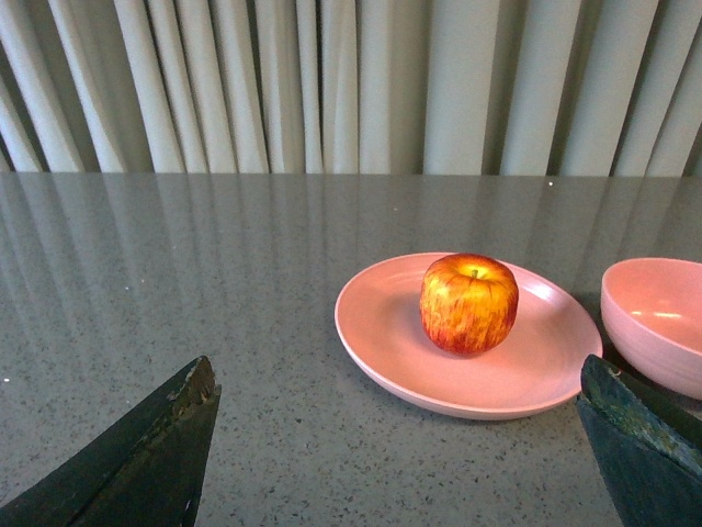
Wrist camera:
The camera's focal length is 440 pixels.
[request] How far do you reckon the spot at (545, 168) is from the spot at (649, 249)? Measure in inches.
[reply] 10.8 in
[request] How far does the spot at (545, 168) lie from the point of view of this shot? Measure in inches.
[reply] 28.7 in
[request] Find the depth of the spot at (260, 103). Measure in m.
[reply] 0.674 m
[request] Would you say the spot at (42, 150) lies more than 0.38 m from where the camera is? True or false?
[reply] true
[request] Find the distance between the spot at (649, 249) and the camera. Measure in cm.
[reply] 49.6 cm
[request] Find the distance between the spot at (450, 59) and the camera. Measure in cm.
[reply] 63.1 cm
